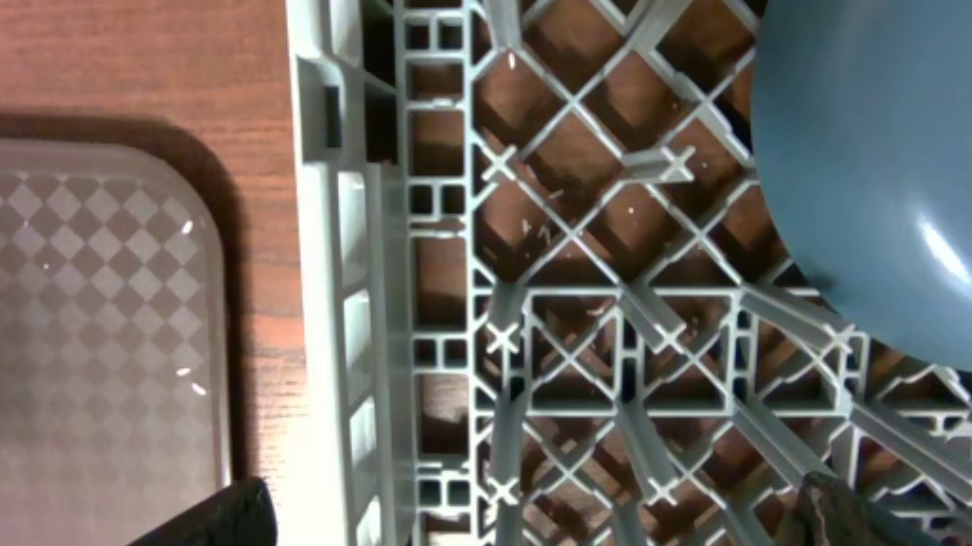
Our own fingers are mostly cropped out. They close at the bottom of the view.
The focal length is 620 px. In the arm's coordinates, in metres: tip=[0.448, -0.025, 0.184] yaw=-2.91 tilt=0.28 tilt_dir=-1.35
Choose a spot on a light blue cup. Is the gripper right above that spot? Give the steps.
Light blue cup: at (940, 108)
Going straight down, the gripper lands at: (523, 325)
Offset right in the image ≈ 0.112 m
Offset up in the image ≈ 0.076 m
Image right, in the arm's axes = (cos(yaw), sin(yaw)) = (cos(-2.91), sin(-2.91)) = (-0.973, -0.230)
Image up, in the arm's axes = (-sin(yaw), cos(yaw)) = (0.230, -0.973)
Move = offset right · image right + offset up · image up = 0.112 · (-0.973, -0.230) + 0.076 · (0.230, -0.973) = (-0.091, -0.100) m
Target = tip + move = (0.448, -0.025) + (-0.091, -0.100) = (0.357, -0.125) m
Length of the move = √((-0.091)² + (-0.100)²) = 0.135 m
Lined up (within 0.02 m)? 0.135 ≥ 0.02, so no
